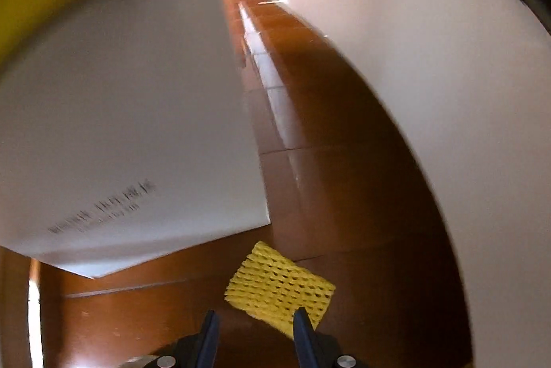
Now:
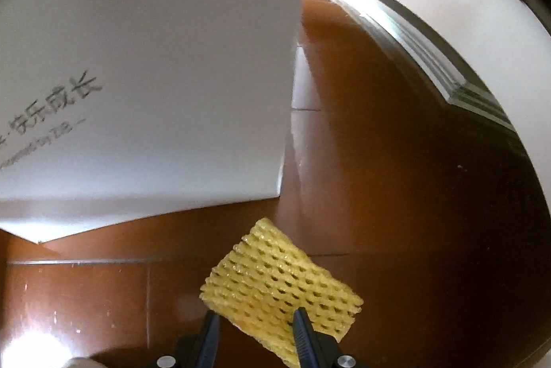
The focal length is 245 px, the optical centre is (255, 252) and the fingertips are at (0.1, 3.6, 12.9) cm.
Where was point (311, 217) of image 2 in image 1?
[294, 233]
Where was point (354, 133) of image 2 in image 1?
[328, 161]
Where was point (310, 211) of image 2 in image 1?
[293, 229]
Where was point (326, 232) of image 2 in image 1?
[306, 242]
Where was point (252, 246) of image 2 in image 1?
[254, 260]
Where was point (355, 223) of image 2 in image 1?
[327, 231]
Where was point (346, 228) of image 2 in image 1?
[321, 236]
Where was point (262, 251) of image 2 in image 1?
[261, 263]
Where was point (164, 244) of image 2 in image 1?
[193, 268]
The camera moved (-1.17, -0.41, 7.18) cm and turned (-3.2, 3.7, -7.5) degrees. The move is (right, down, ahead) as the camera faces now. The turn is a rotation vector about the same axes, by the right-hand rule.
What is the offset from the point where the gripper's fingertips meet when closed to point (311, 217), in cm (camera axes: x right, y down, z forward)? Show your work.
Same point in image 1: (294, 233)
Lens distortion: small
With the camera's turn undone = (294, 233) rotated by (3.2, -3.7, 7.5) degrees = (281, 224)
Shift in x = 281 − 311 = -30 px
Pixels from centre = 281 − 255 = 26 px
Depth = (focal length × move right − pixels from centre × move ahead) / shift = (245 × (-1.17) − 26 × 7.18) / (-30) = (-286.65 − 186.68) / (-30) = -473.33 / (-30) = 15.8 cm
Right of the camera ≈ 3.7 cm
Down from the camera ≈ -2.4 cm
Offset = (right, down, depth) − fingertips = (3.7, -2.4, 15.8) − (0.1, 3.6, 12.9) = (3.6, -6.0, 2.9) cm
Between the fingers? no
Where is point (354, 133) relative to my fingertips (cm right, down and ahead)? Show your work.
Same point in image 1: (328, 161)
Lens distortion: too large to triangulate
Estimated depth ≈ 17.5 cm
Right of the camera ≈ 8.3 cm
Down from the camera ≈ -9.9 cm
Offset = (right, down, depth) − fingertips = (8.3, -9.9, 17.5) − (0.1, 3.6, 12.9) = (8.2, -13.5, 4.6) cm
Between the fingers? no
